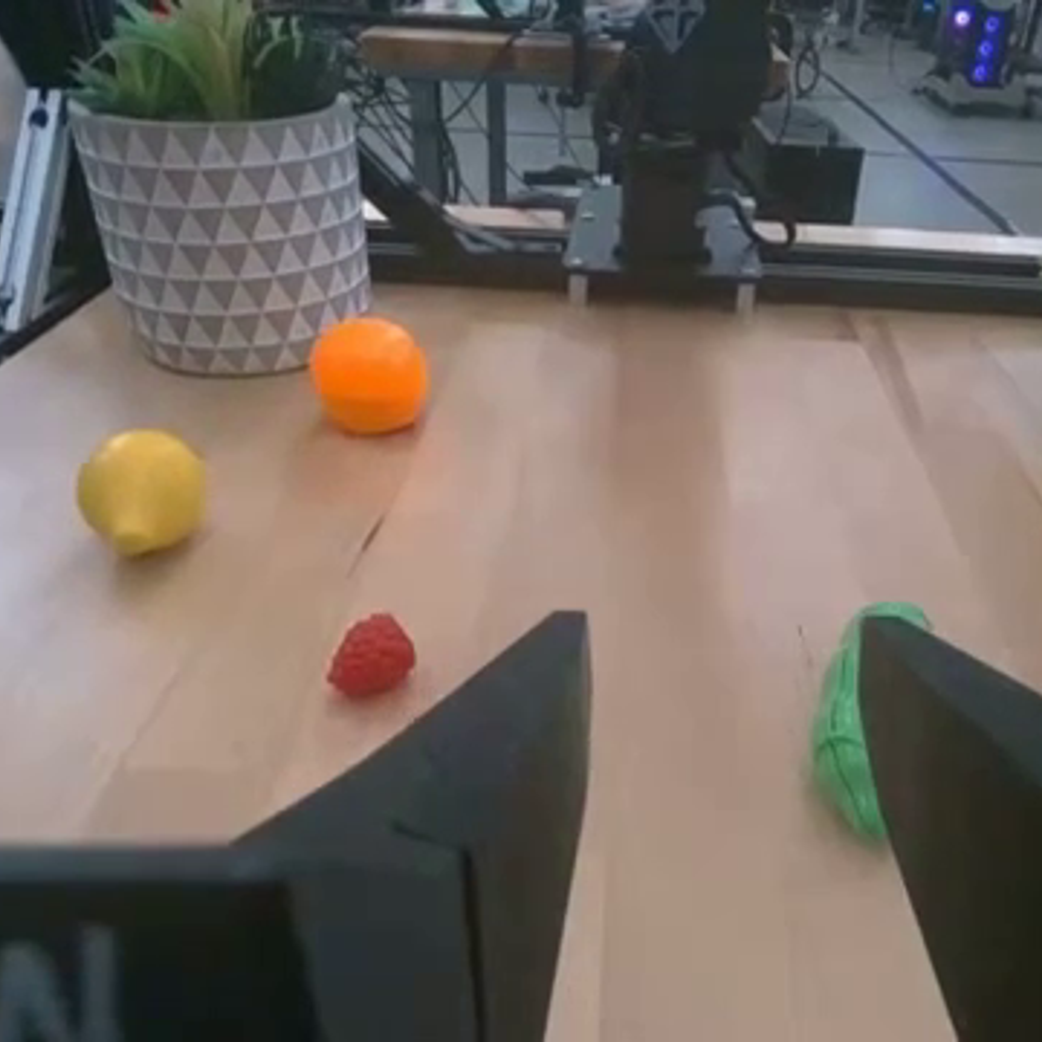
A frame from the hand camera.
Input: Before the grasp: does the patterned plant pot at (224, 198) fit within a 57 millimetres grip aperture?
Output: No.
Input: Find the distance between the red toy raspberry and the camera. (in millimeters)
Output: Roughly 295 millimetres.
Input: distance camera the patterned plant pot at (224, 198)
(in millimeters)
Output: About 437 millimetres.
